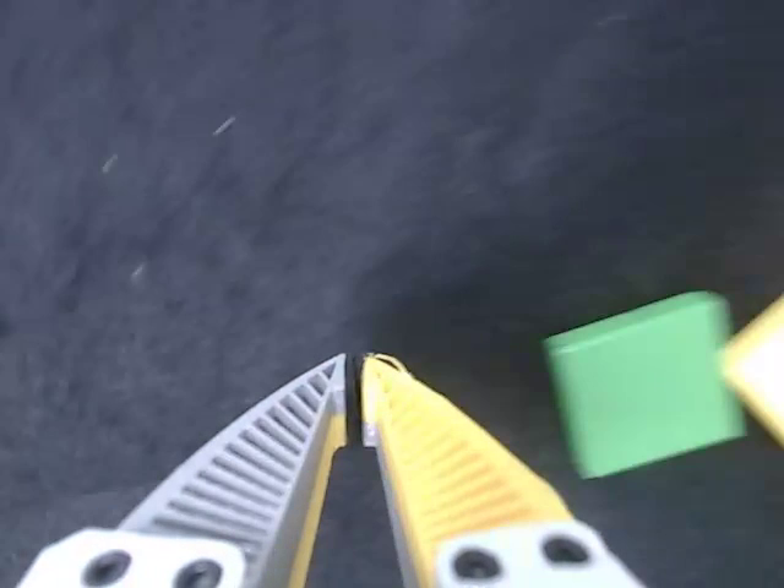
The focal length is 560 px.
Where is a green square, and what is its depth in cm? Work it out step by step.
Pixel: (643, 384)
Endpoints: (628, 311), (672, 456)
Apparent size = sqrt((672 - 628)^2 + (456 - 311)^2) = 152 px
Physical size: about 3.6 cm
Depth = focal length * physical size / apparent size = 560 * 3.6 / 152 = 13.3 cm
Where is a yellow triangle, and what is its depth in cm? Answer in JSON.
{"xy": [762, 381], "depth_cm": 13.3}
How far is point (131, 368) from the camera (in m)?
0.14
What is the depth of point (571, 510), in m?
0.15
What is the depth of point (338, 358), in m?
0.13
